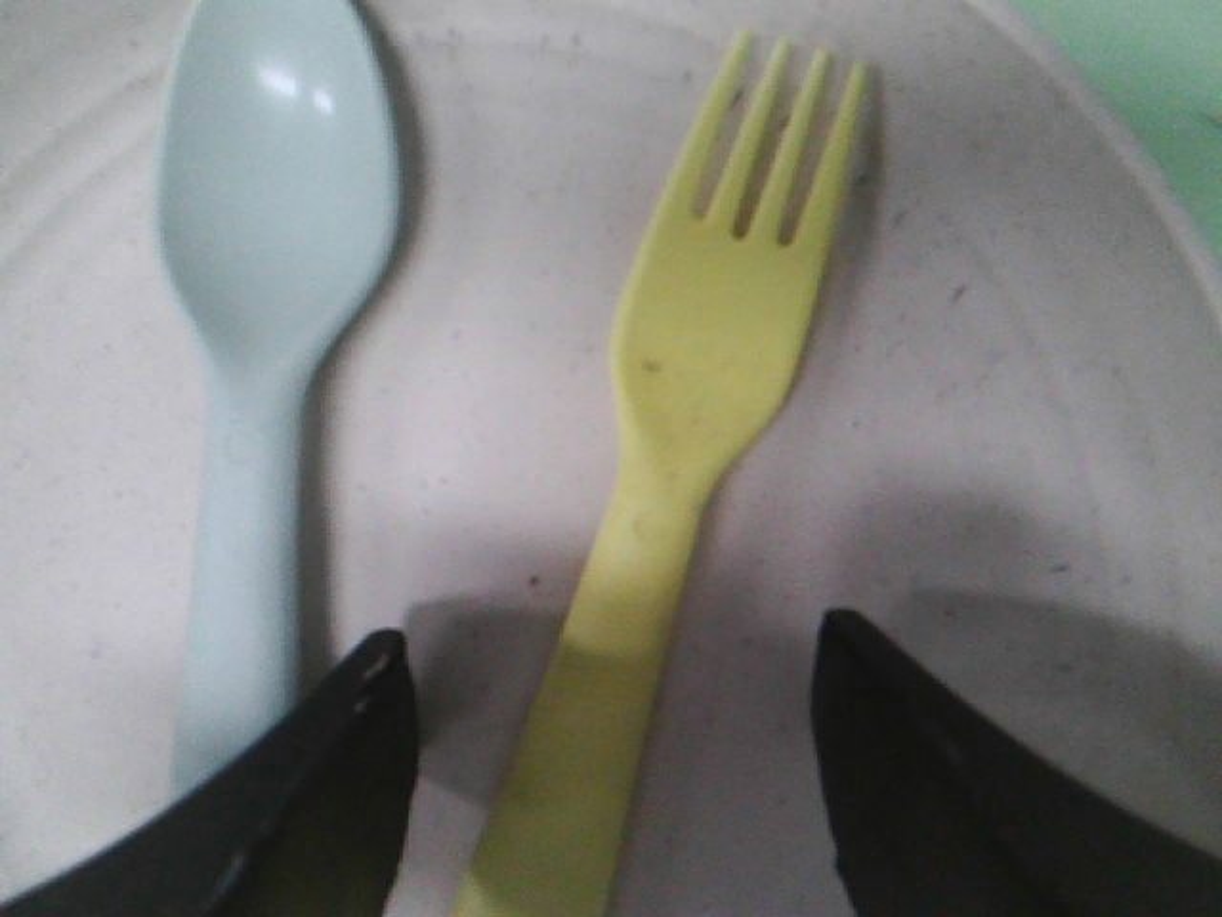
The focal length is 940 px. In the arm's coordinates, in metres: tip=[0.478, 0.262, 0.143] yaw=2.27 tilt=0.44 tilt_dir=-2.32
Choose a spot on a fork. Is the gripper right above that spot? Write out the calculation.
Fork: at (722, 281)
Spot straight below the gripper: (630, 690)
Offset right in the picture ~ 0.013 m
Offset up in the picture ~ 0.052 m
Picture right, in the arm's axes = (cos(yaw), sin(yaw)) = (cos(2.27), sin(2.27)) = (-0.644, 0.765)
Picture up, in the arm's axes = (-sin(yaw), cos(yaw)) = (-0.765, -0.644)
Move = offset right * picture right + offset up * picture up = 0.013 * (-0.644, 0.765) + 0.052 * (-0.765, -0.644) = (-0.048, -0.024) m
New position = tip + move = (0.478, 0.262) + (-0.048, -0.024) = (0.430, 0.238) m
Length of the move = sqrt((-0.048)**2 + (-0.024)**2) = 0.054 m
Lined up (within 0.02 m)? 0.054 >= 0.02, so no
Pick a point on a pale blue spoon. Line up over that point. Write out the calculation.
Pale blue spoon: at (277, 195)
Spot straight below the gripper: (630, 690)
Offset right in the picture ~ -0.045 m
Offset up in the picture ~ 0.066 m
Picture right, in the arm's axes = (cos(yaw), sin(yaw)) = (cos(2.27), sin(2.27)) = (-0.644, 0.765)
Picture up, in the arm's axes = (-sin(yaw), cos(yaw)) = (-0.765, -0.644)
Move = offset right * picture right + offset up * picture up = -0.045 * (-0.644, 0.765) + 0.066 * (-0.765, -0.644) = (-0.022, -0.077) m
New position = tip + move = (0.478, 0.262) + (-0.022, -0.077) = (0.456, 0.185) m
Length of the move = sqrt((-0.022)**2 + (-0.077)**2) = 0.080 m
Lined up before the move (within 0.02 m)? 0.080 >= 0.02, so no
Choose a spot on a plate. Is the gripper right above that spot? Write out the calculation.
Plate: at (986, 469)
Spot straight below the gripper: (630, 690)
Offset right in the picture ~ 0.049 m
Offset up in the picture ~ 0.028 m
Picture right, in the arm's axes = (cos(yaw), sin(yaw)) = (cos(2.27), sin(2.27)) = (-0.644, 0.765)
Picture up, in the arm's axes = (-sin(yaw), cos(yaw)) = (-0.765, -0.644)
Move = offset right * picture right + offset up * picture up = 0.049 * (-0.644, 0.765) + 0.028 * (-0.765, -0.644) = (-0.053, 0.019) m
New position = tip + move = (0.478, 0.262) + (-0.053, 0.019) = (0.425, 0.281) m
Length of the move = sqrt((-0.053)**2 + 0.019**2) = 0.056 m
Lined up (within 0.02 m)? 0.056 >= 0.02, so no
